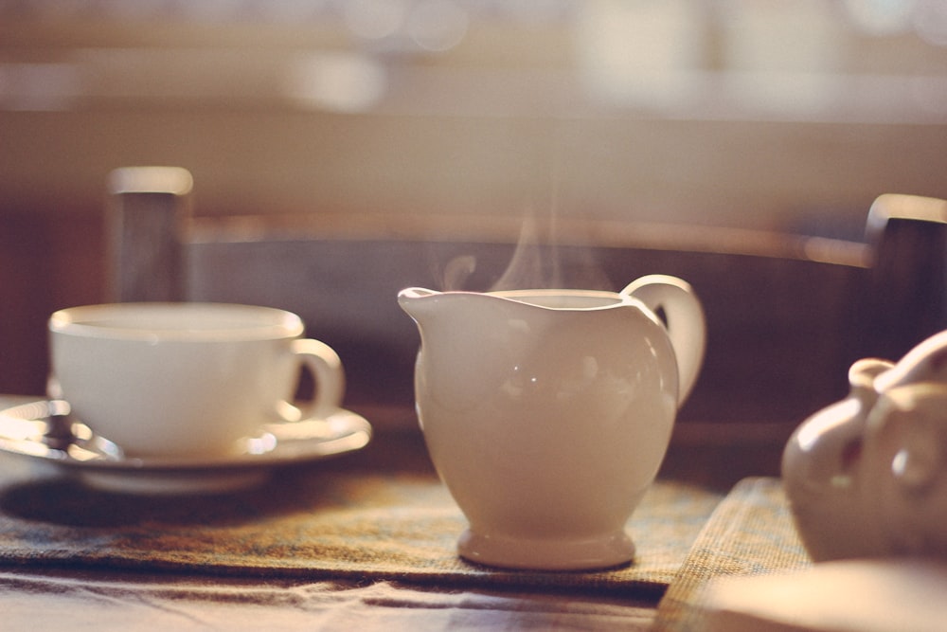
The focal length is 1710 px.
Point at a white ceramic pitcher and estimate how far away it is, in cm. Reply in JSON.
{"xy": [552, 411], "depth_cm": 56.2}
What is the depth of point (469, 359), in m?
0.57
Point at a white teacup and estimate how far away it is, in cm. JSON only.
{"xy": [186, 374], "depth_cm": 66.1}
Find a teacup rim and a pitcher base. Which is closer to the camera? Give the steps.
Teacup rim: pixel (234, 332), depth ≈ 68.2 cm
Pitcher base: pixel (546, 551), depth ≈ 57.2 cm
Comparison: 57.2 < 68.2
Closer to the camera: pitcher base
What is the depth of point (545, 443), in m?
0.56
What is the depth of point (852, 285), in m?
0.85
